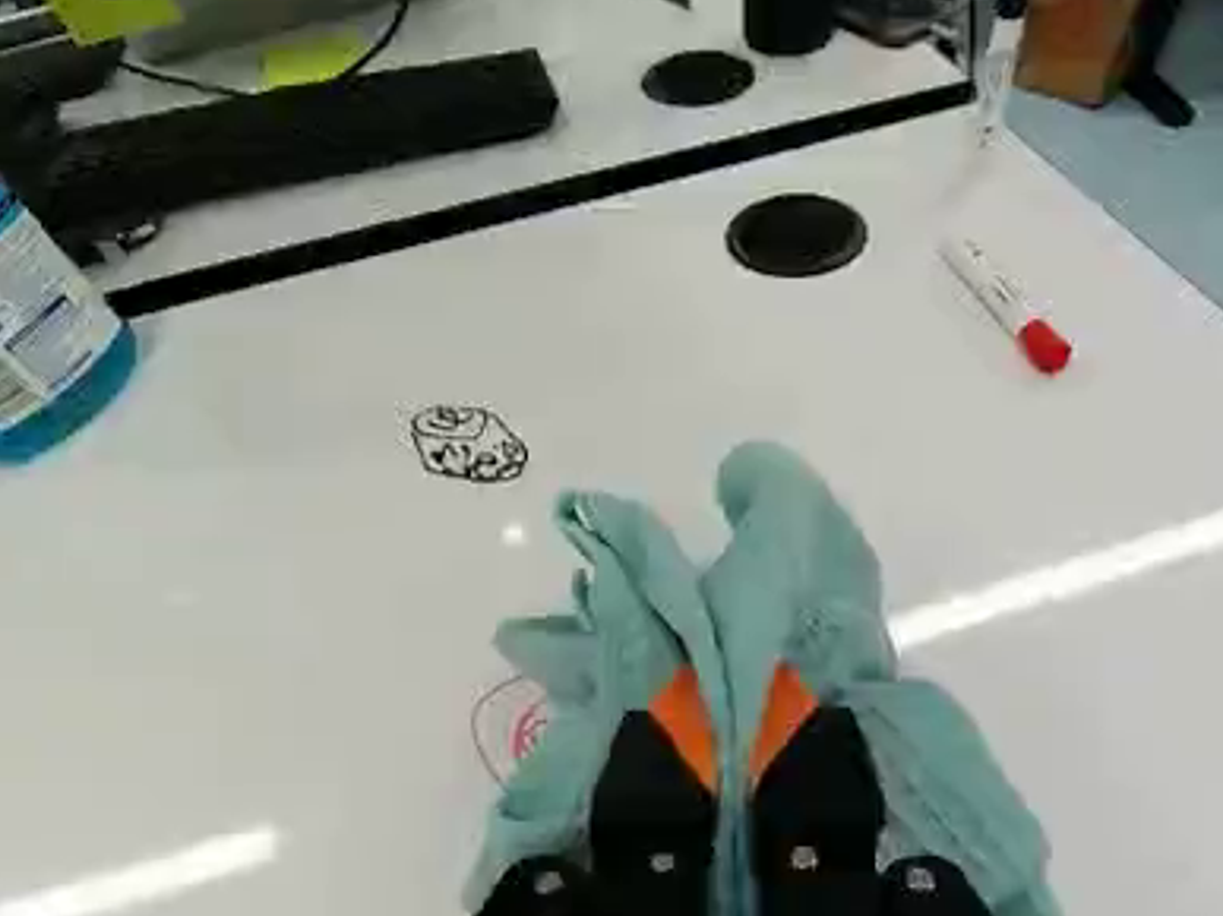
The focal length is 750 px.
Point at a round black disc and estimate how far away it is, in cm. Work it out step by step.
Position in the image: (797, 238)
Edge pixels: (725, 236), (867, 236)
Size in the image = 867 - 725 = 142 px
Physical size ~ 9.0 cm
Distance from the camera = focal length * physical size / size in the image = 750 * 9.0 / 142 = 47.5 cm
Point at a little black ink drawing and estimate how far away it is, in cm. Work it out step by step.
Position in the image: (469, 440)
Edge pixels: (406, 443), (526, 443)
Size in the image = 526 - 406 = 120 px
Physical size ~ 6.5 cm
Distance from the camera = focal length * physical size / size in the image = 750 * 6.5 / 120 = 40.6 cm
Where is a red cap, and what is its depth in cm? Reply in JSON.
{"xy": [1047, 352], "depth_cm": 39.1}
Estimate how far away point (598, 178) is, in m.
0.531
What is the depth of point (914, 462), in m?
0.370
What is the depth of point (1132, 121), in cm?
198.6
